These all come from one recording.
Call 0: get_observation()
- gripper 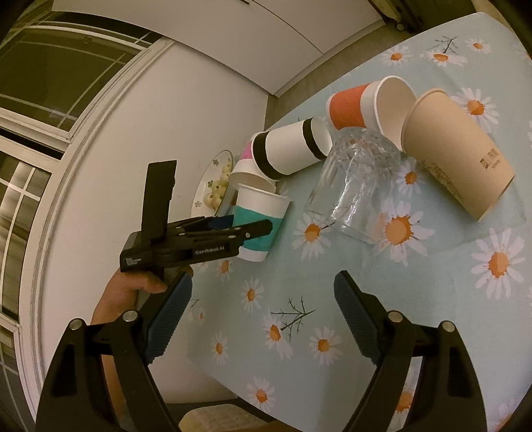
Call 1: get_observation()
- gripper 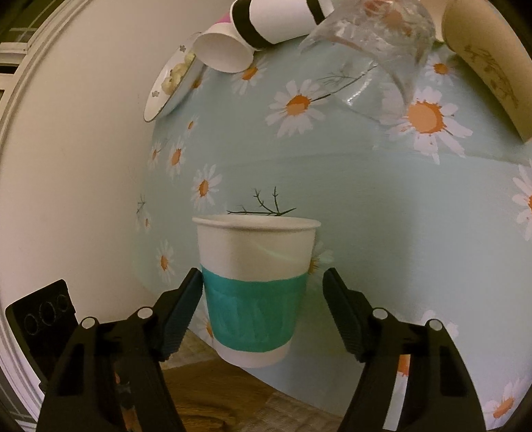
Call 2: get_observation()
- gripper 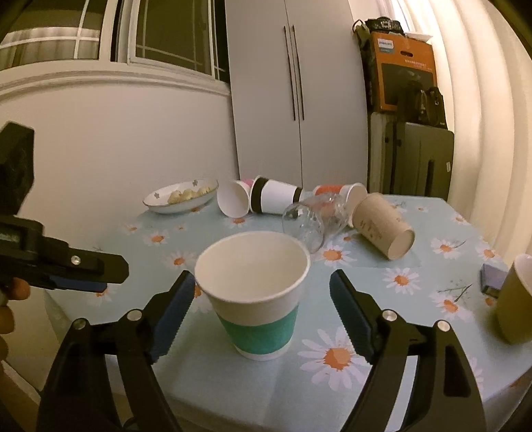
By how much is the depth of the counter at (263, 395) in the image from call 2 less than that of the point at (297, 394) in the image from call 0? 57 mm.
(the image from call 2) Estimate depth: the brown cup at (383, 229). 246 mm.
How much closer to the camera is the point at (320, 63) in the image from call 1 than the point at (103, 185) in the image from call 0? 443 mm.
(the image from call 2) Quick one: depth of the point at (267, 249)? 150 mm.
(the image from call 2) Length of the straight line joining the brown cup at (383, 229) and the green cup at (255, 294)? 213 mm.
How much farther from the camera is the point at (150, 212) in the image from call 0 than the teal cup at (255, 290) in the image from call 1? 88 mm.
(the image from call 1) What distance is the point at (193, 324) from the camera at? 218 mm.
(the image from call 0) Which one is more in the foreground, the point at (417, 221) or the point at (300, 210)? The point at (417, 221).
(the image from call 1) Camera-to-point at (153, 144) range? 371 mm.
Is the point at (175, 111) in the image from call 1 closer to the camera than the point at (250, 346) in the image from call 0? No.
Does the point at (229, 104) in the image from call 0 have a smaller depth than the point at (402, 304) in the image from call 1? No.
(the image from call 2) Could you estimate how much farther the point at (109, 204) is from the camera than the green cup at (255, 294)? 505 mm.
